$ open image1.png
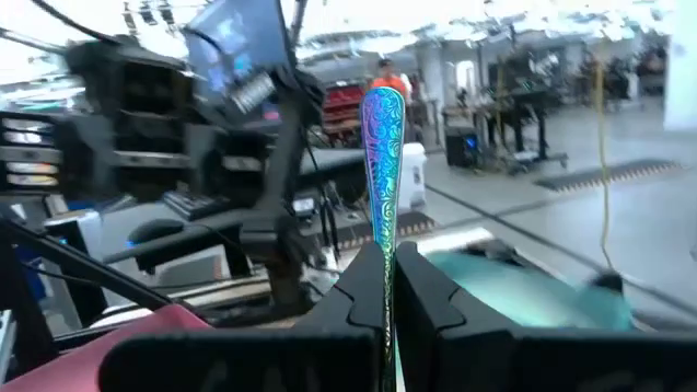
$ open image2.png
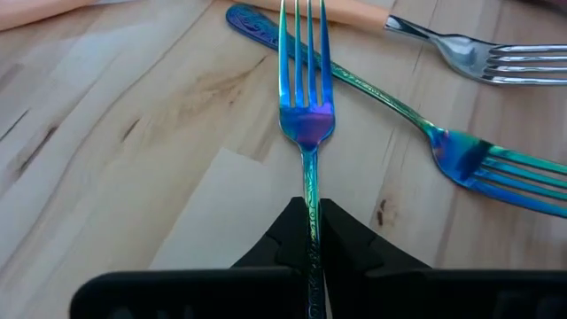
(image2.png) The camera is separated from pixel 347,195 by 11 cm.
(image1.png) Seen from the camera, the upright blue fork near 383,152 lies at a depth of 13 cm.
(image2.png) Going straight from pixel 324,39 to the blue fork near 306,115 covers 4 cm.
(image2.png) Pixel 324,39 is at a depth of 14 cm.
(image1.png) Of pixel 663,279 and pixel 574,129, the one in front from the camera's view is pixel 663,279.
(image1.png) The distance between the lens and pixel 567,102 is 507 cm.
